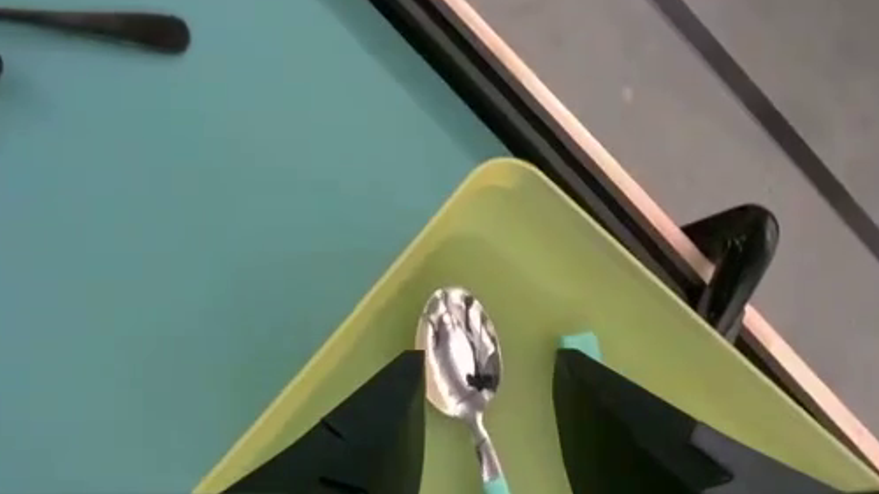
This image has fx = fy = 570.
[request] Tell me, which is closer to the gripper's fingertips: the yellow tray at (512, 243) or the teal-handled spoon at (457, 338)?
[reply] teal-handled spoon
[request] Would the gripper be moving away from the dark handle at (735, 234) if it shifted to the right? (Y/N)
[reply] N
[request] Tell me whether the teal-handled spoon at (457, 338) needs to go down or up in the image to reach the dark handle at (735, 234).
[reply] up
